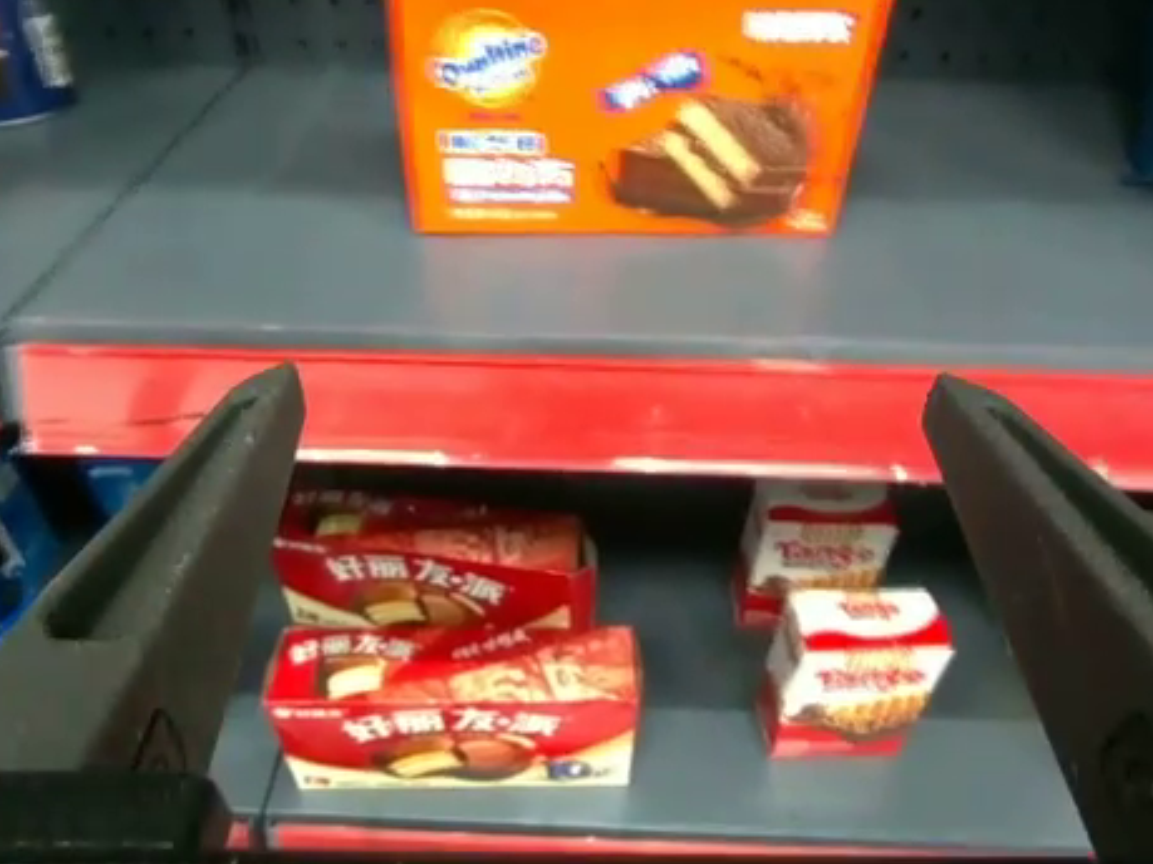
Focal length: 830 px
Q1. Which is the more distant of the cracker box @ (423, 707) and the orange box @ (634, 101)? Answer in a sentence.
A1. Of the pair the cracker box @ (423, 707) and the orange box @ (634, 101), the one farther out is the cracker box.

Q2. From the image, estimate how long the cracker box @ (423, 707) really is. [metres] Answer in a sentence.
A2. Measured along its longest side, the cracker box @ (423, 707) is about 0.23 m.

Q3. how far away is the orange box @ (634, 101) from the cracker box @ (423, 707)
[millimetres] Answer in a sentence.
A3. In the real scene, the cracker box @ (423, 707) and the orange box @ (634, 101) are separated by 373 mm, point to point.

